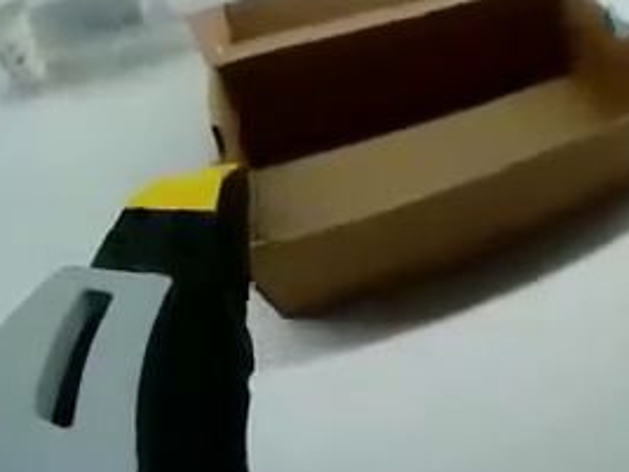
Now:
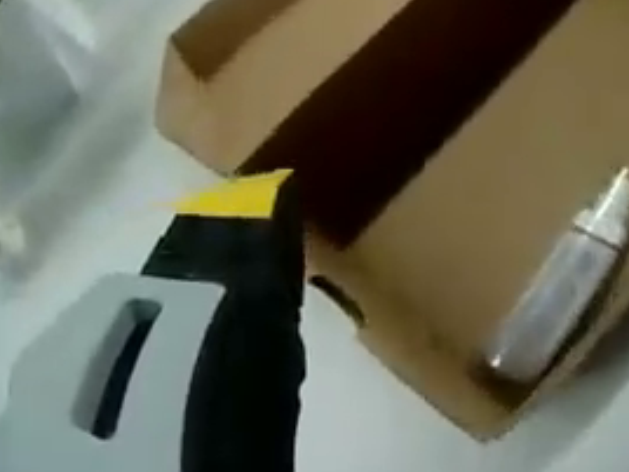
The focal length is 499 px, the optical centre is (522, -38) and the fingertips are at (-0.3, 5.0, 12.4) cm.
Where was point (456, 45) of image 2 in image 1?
[393, 78]
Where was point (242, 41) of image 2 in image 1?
[268, 32]
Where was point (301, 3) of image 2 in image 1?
[320, 25]
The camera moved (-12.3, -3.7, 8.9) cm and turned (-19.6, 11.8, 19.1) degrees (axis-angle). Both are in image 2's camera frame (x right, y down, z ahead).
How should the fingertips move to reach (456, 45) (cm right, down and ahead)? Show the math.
Match in image 1: (393, 78)
Lens distortion: small
Without the rotation = (393, 78) rotated by (19.6, -11.8, -19.1) degrees = (303, -36)
Shift in x = 303 - 456 = -153 px
Pixels from centre = 303 - 522 = -219 px
Depth = (focal length * move right - pixels from centre * move ahead) / shift = (499 * (-12.3) - (-219) * 8.9) / (-153) = (-6137.7 - (-1949.1)) / (-153) = -4188.6 / (-153) = 27.4 cm
Right of the camera = (x - centre x) * depth / focal length = (456 - 522) * 27.4 / 499 = -3.6 cm
Down from the camera = (y - centre y) * depth / focal length = (45 - (-38)) * 27.4 / 499 = 4.6 cm
Offset = (right, down, depth) - fingertips = (-3.6, 4.6, 27.4) - (-0.3, 5.0, 12.4) = (-3.3, -0.4, 15.0) cm
Is that point where the fingertips would close? no
